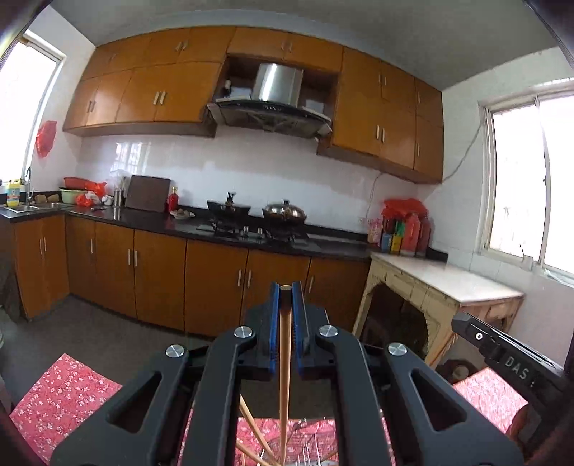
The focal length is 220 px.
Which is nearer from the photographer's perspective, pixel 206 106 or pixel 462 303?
pixel 462 303

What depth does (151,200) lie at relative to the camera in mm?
1600

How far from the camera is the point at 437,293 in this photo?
703 mm

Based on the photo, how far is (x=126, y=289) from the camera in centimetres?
120.4

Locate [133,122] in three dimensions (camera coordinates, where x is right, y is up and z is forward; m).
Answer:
(-1.169, 0.844, 1.236)

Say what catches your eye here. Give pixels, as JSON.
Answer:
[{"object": "red floral cloth", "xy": [61, 387]}]

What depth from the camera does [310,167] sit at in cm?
181.4

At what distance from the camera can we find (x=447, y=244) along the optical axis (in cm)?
149.6

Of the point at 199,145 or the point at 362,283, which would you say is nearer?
the point at 362,283

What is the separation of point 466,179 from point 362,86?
43.95 inches

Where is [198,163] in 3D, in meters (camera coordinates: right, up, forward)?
(-0.735, 0.583, 1.692)

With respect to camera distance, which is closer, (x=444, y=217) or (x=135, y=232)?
(x=135, y=232)

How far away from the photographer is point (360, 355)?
0.203 ft

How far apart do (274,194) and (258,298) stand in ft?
2.85

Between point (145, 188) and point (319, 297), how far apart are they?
64.49 inches

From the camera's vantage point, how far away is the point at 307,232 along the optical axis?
1.88 metres

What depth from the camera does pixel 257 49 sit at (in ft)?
4.11

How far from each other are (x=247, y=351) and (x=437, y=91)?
2522mm
